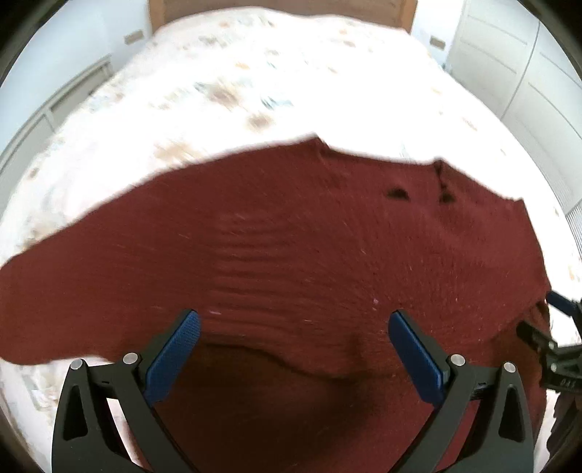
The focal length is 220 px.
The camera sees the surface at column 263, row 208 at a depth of 20.0 cm.
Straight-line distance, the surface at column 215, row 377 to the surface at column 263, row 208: 14.8 cm.
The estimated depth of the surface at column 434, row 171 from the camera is 24.1 cm.
